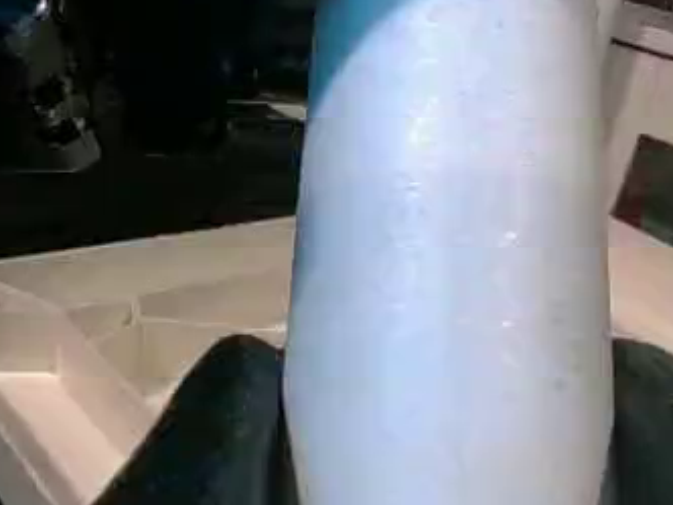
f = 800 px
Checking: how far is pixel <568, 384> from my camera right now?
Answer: About 8.6 cm
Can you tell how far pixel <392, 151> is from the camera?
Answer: About 9.6 cm
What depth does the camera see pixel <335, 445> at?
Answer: About 8.5 cm
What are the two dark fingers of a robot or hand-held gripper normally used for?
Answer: Grasping and holding objects
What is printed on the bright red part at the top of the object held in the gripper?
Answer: The coloured part at the top of the held object is blue, not red, and no print can be seen on it.
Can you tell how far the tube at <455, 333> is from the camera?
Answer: About 8.5 cm
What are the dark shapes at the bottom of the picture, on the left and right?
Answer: The gripper's fingers
